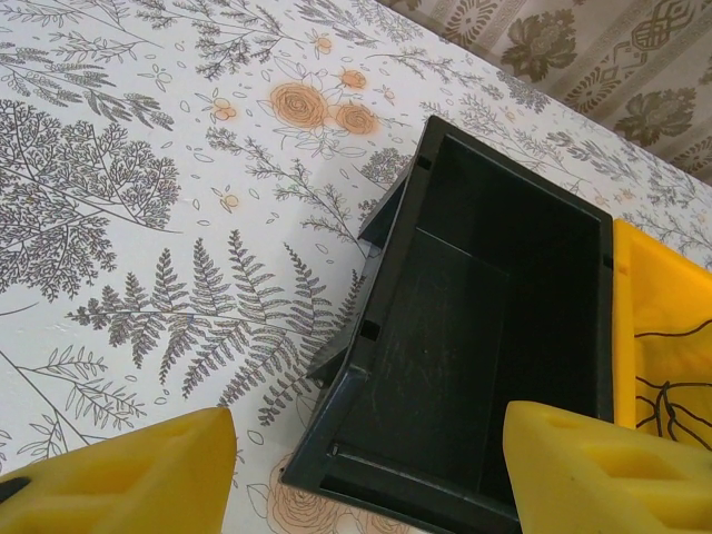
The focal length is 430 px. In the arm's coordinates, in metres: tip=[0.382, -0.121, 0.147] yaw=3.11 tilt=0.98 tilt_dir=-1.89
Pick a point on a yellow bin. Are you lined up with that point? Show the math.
Yellow bin: pixel (661, 289)
Where the gripper would land if lowered vertically: (260, 459)
Error right in the image: about 0.226 m
Error up in the image: about 0.094 m
Image right, in the arm's axes = (cos(yaw), sin(yaw)) = (cos(3.11), sin(3.11)) = (-1.000, 0.032)
Image up, in the arm's axes = (-sin(yaw), cos(yaw)) = (-0.032, -1.000)
Move = error right * image right + error up * image up = 0.226 * (-1.000, 0.032) + 0.094 * (-0.032, -1.000) = (-0.229, -0.087) m
Goal = tip + move = (0.382, -0.121) + (-0.229, -0.087) = (0.153, -0.208) m
Distance to move = sqrt((-0.229)^2 + (-0.087)^2) = 0.245 m
Lined up (within 0.02 m)? 0.245 >= 0.02, so no
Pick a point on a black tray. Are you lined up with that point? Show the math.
Black tray: pixel (485, 312)
Where the gripper would land if lowered vertically: (260, 459)
Error right in the image: about 0.133 m
Error up in the image: about 0.087 m
Image right, in the arm's axes = (cos(yaw), sin(yaw)) = (cos(3.11), sin(3.11)) = (-1.000, 0.032)
Image up, in the arm's axes = (-sin(yaw), cos(yaw)) = (-0.032, -1.000)
Move = error right * image right + error up * image up = 0.133 * (-1.000, 0.032) + 0.087 * (-0.032, -1.000) = (-0.136, -0.083) m
Goal = tip + move = (0.382, -0.121) + (-0.136, -0.083) = (0.246, -0.204) m
Distance to move = sqrt((-0.136)^2 + (-0.083)^2) = 0.159 m
Lined up (within 0.02 m)? 0.159 >= 0.02, so no
